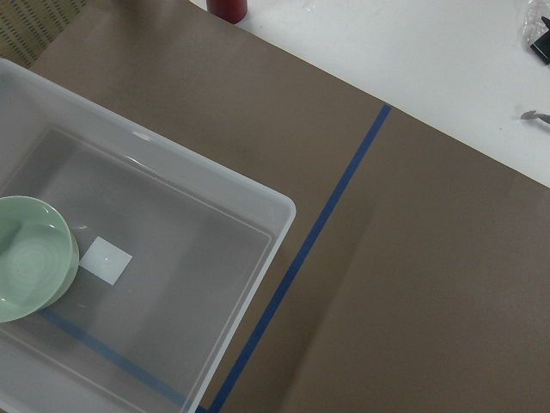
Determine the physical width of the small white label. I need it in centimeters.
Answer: 4.4 centimetres
